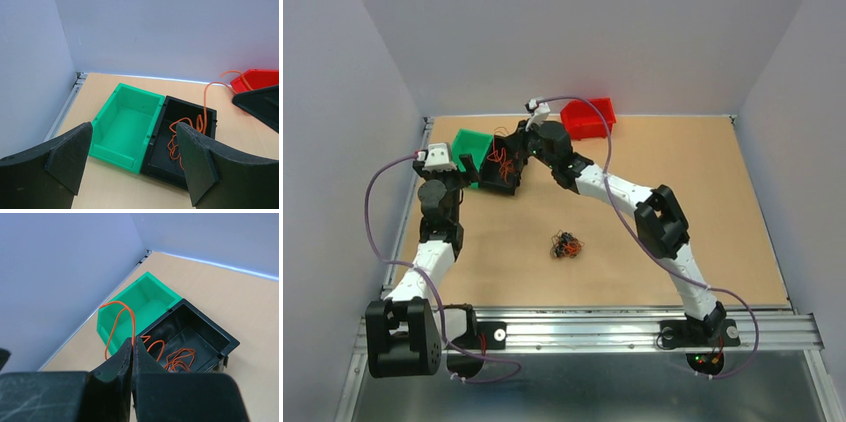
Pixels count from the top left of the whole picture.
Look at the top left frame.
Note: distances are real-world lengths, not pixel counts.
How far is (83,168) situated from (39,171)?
0.184ft

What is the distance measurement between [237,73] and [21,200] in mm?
612

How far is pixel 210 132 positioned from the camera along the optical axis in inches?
13.64

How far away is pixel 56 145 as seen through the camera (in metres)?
0.092

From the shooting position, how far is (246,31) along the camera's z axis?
17.48 inches

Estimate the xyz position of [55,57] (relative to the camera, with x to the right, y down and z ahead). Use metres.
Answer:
(-0.234, -0.137, 0.465)

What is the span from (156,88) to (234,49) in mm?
250

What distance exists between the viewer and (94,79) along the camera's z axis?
0.560 metres

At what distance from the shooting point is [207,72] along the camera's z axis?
55.1cm

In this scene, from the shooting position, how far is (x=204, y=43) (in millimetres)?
481

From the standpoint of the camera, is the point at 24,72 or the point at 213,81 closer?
the point at 24,72

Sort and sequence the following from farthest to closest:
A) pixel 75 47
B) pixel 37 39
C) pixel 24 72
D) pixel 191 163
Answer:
pixel 75 47 → pixel 37 39 → pixel 24 72 → pixel 191 163

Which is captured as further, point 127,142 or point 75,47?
point 75,47

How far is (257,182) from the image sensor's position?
0.051 meters

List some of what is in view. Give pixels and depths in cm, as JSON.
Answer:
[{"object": "black bin", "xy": [191, 106], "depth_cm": 38.8}, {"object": "green bin", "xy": [126, 118], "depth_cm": 44.7}]

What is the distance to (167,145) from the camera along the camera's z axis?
39.9 cm

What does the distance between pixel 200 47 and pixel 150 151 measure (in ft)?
1.136

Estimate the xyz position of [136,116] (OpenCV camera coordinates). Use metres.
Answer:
(-0.012, 0.025, 0.453)
